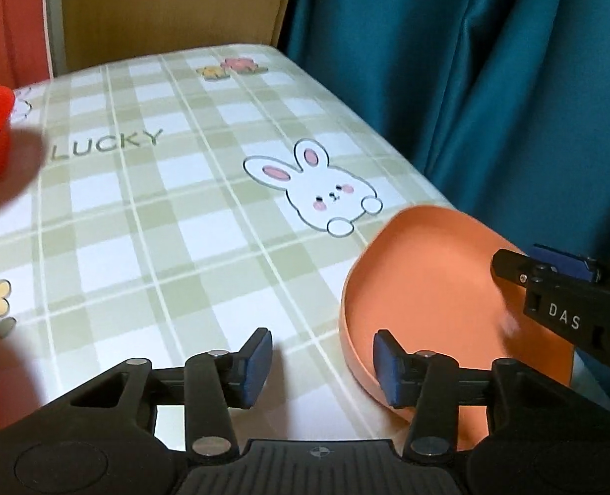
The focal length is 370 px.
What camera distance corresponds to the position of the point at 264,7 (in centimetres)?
35.9

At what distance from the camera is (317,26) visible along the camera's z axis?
372 mm

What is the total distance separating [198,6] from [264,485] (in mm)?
411

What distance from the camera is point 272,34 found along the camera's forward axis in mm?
408

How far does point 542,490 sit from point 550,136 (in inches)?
12.56

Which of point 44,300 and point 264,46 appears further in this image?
point 264,46

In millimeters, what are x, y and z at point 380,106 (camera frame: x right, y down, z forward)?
(80, -150, 375)

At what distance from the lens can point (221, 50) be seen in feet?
1.248

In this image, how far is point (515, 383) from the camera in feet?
0.247

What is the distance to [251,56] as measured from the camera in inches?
15.42

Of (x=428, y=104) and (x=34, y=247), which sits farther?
(x=428, y=104)

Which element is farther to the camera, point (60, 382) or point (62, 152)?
point (62, 152)

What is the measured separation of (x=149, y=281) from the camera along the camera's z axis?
0.211 metres

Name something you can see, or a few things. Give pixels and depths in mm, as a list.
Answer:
- checked worktop (154, 232): 233 mm

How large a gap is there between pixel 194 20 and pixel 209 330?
0.324 meters

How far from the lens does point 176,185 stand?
260mm

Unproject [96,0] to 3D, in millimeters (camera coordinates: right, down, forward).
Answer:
(-209, -241, 263)

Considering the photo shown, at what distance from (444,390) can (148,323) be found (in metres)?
0.168
